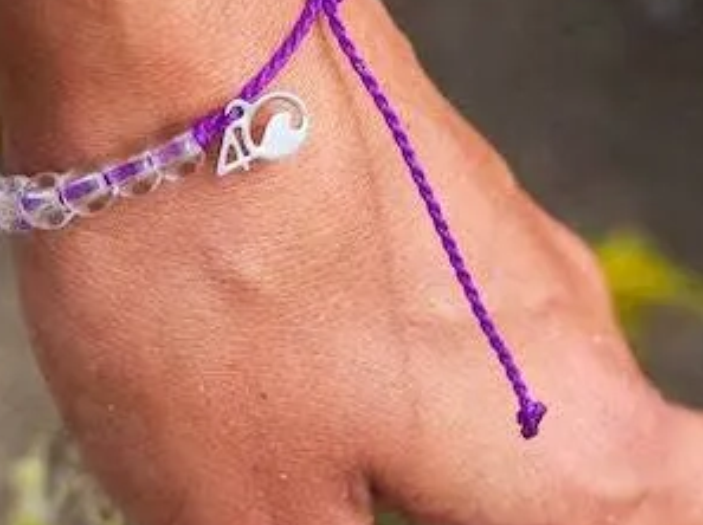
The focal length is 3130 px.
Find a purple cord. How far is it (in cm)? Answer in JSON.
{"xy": [330, 5], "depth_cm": 44.4}
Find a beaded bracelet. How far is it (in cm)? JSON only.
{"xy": [226, 126], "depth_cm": 42.7}
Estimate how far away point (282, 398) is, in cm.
44.3
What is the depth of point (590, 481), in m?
0.470
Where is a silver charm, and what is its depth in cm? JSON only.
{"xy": [266, 135], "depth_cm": 42.7}
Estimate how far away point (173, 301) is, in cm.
43.8
